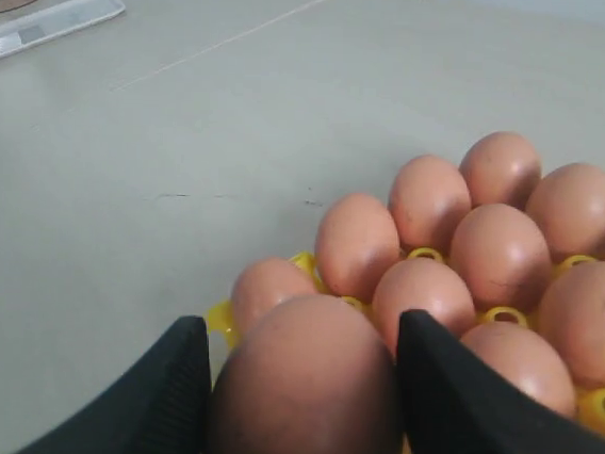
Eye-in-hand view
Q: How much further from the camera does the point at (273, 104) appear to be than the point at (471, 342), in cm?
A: 32.1 centimeters
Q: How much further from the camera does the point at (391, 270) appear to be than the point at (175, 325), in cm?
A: 11.7 centimeters
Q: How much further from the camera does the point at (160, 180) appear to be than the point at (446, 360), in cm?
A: 35.7 centimeters
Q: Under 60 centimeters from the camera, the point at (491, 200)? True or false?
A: True
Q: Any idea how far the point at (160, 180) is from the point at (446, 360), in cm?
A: 39.1 centimeters
